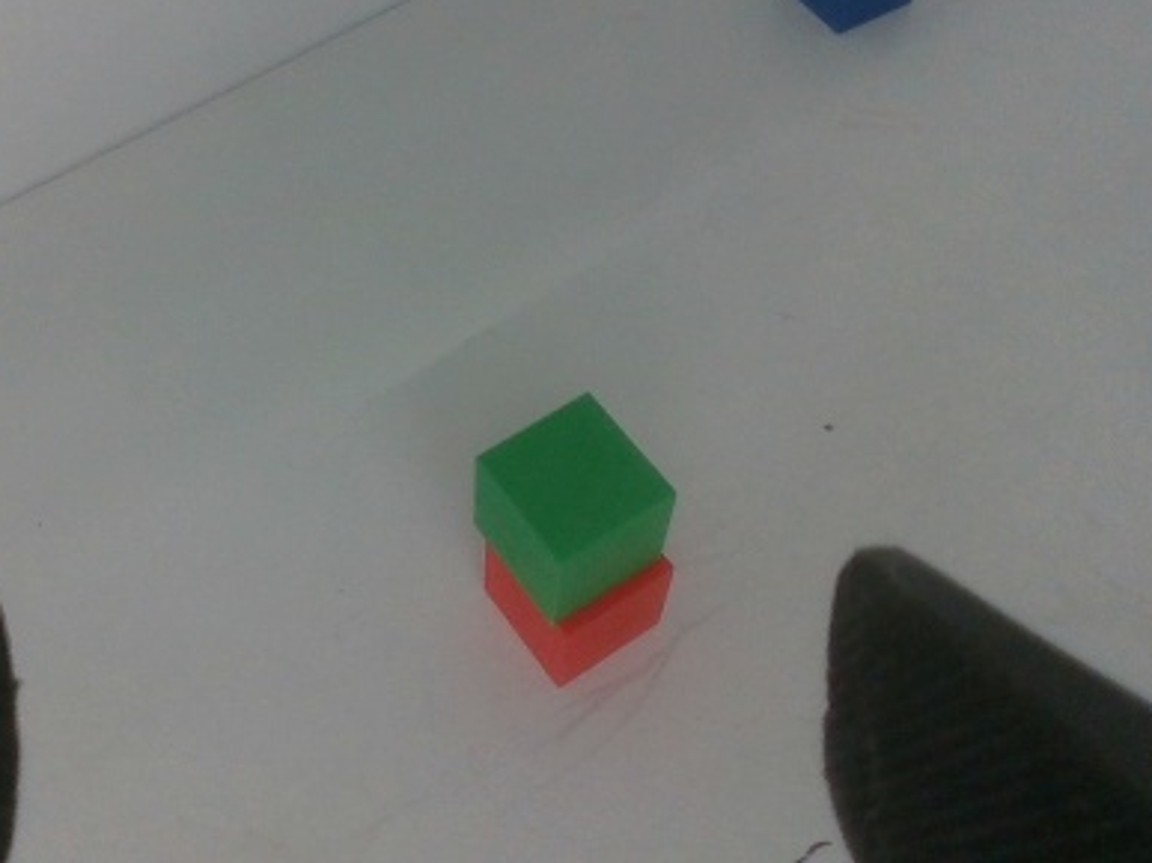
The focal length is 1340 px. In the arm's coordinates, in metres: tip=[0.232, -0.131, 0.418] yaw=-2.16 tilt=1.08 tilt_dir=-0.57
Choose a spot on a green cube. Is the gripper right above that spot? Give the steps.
Green cube: pixel (570, 501)
Where the gripper would land: below the picture
Offset right in the picture ≈ 0.040 m
Offset up in the picture ≈ 0.188 m
Picture right, in the arm's axes = (cos(yaw), sin(yaw)) = (cos(-2.16), sin(-2.16)) = (-0.556, -0.831)
Picture up, in the arm's axes = (-sin(yaw), cos(yaw)) = (0.831, -0.556)
Move = offset right × picture right + offset up × picture up = 0.040 × (-0.556, -0.831) + 0.188 × (0.831, -0.556) = (0.134, -0.138) m
Goal = tip + move = (0.232, -0.131) + (0.134, -0.138) = (0.366, -0.269) m
Length of the move = √(0.134² + (-0.138)²) = 0.192 m
Lined up (within 0.02 m)? 0.192 ≥ 0.02, so no
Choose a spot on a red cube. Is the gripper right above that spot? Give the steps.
Red cube: pixel (581, 617)
Where the gripper would land: below the picture
Offset right in the picture ≈ 0.044 m
Offset up in the picture ≈ 0.172 m
Picture right, in the arm's axes = (cos(yaw), sin(yaw)) = (cos(-2.16), sin(-2.16)) = (-0.556, -0.831)
Picture up, in the arm's axes = (-sin(yaw), cos(yaw)) = (0.831, -0.556)
Move = offset right × picture right + offset up × picture up = 0.044 × (-0.556, -0.831) + 0.172 × (0.831, -0.556) = (0.118, -0.132) m
Goal = tip + move = (0.232, -0.131) + (0.118, -0.132) = (0.350, -0.263) m
Length of the move = √(0.118² + (-0.132)²) = 0.177 m
Lined up (within 0.02 m)? 0.177 ≥ 0.02, so no
